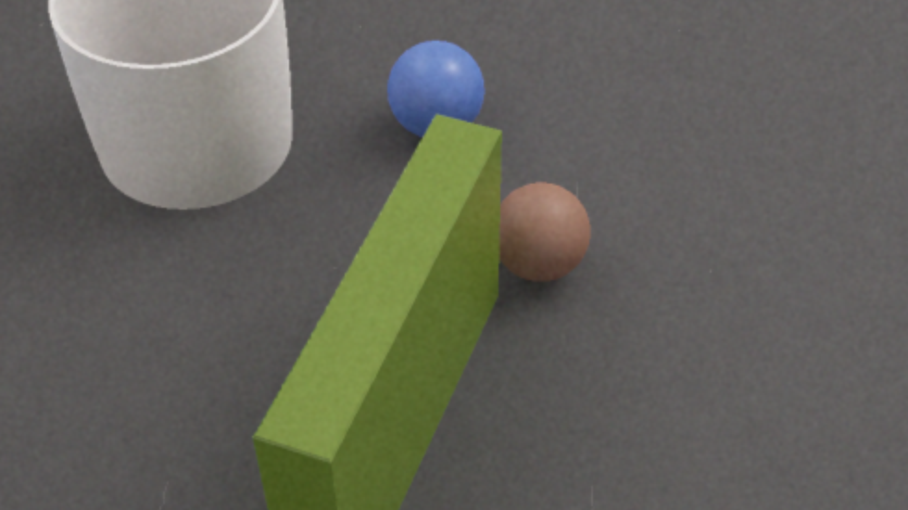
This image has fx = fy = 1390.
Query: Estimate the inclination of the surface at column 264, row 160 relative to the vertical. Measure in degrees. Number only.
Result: 4
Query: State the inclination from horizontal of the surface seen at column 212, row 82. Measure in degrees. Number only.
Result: 89
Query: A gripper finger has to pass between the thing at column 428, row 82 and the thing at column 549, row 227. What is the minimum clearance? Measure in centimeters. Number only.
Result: 5.3
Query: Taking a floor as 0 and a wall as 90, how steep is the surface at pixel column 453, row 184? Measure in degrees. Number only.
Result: 0
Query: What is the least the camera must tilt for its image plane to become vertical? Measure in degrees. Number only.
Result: 48
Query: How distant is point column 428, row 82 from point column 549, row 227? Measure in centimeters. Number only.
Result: 9.5
